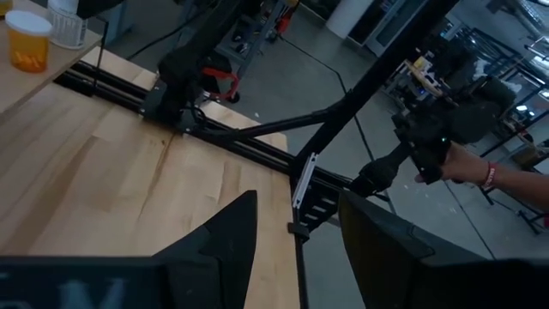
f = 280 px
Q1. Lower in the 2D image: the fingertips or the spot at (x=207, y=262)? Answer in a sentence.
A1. The spot at (x=207, y=262) is lower in the 2D image.

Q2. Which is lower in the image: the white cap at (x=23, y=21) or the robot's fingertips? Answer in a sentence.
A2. In the image, the robot's fingertips appear lower than the white cap at (x=23, y=21).

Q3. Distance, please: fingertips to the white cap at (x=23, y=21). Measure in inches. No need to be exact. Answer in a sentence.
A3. That's about 18 in.

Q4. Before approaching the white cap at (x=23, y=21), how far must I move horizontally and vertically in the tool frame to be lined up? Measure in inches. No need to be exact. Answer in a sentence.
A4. Shift 13 in to the left and 4 in up.

